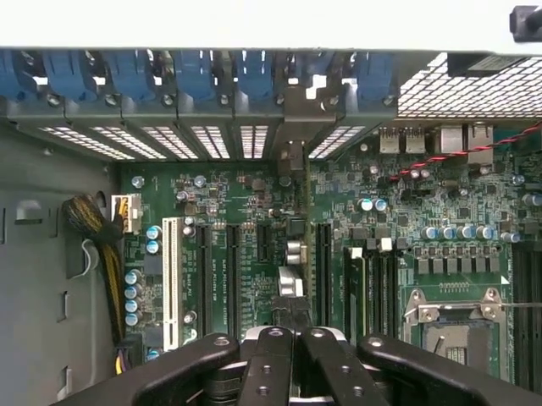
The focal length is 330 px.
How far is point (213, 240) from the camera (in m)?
0.229
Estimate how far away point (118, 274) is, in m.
0.215
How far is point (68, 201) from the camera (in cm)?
16.1
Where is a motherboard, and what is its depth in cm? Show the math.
Location: (401, 243)
Opposite edges: (129, 235), (516, 258)
Apparent size = √((516 − 129)² + (258 − 235)²) = 388 px
True size ≈ 27.6 cm
Distance = focal length × true size / apparent size = 330 × 27.6 / 388 = 23.5 cm
